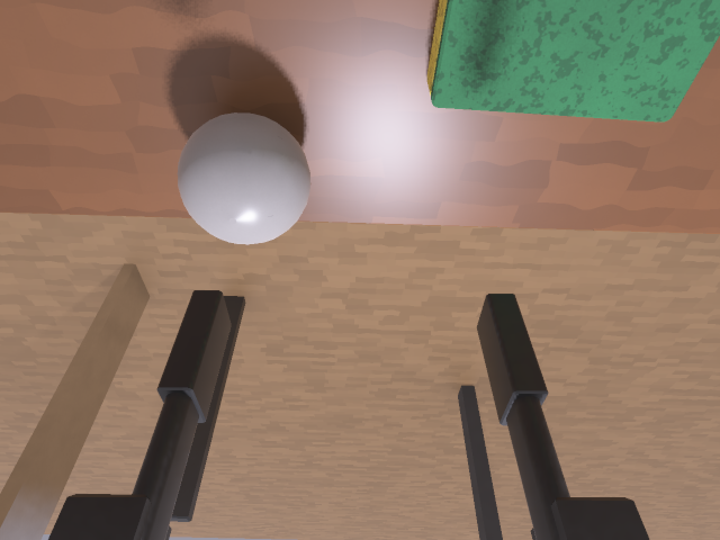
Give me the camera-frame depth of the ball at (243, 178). Approx. 174 millimeters.
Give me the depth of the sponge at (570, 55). Approx. 167 millimeters.
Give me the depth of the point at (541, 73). Approx. 172 millimeters.
